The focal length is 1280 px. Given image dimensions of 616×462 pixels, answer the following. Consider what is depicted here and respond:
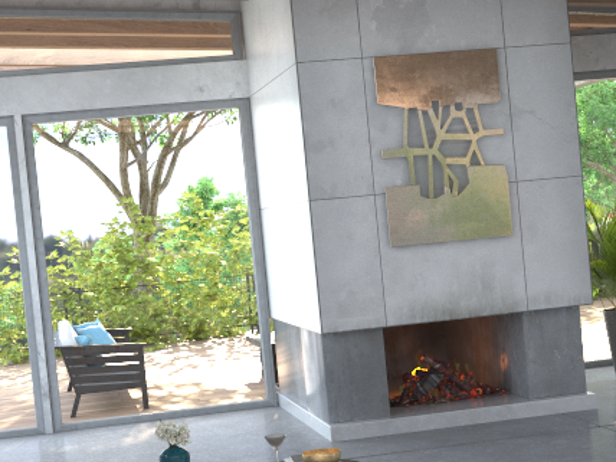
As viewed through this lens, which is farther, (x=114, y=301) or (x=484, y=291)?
(x=114, y=301)

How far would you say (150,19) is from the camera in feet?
35.8

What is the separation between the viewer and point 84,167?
10.8m

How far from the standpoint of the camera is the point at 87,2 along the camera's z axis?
35.5ft

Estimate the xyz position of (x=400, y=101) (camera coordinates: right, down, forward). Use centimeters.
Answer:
(65, -91, 907)

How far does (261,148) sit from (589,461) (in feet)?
14.0

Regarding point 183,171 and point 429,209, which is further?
point 183,171

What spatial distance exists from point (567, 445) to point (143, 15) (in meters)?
5.20

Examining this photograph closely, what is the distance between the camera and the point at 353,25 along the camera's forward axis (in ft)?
29.7

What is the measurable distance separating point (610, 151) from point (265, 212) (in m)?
3.31

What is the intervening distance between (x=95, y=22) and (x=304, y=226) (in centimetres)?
295

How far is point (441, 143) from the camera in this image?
30.0ft

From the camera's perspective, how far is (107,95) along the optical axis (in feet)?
35.3

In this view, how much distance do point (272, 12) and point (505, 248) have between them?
248cm

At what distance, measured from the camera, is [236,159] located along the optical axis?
435 inches

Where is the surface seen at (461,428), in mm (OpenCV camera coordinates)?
(1090, 1405, 9077)

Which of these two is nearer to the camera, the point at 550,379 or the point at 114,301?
the point at 550,379

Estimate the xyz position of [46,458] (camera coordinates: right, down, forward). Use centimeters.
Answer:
(-194, 169, 939)

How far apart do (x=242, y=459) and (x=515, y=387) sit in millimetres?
2317

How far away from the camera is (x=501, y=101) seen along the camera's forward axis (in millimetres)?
9264

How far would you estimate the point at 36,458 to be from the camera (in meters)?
9.43
